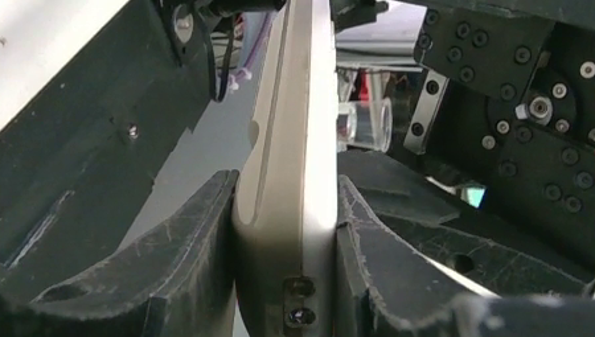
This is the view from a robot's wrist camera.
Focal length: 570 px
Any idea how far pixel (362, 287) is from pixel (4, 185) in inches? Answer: 11.4 in.
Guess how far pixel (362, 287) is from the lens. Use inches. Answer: 3.0 in.
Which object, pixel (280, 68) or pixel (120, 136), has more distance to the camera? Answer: Pixel (120, 136).
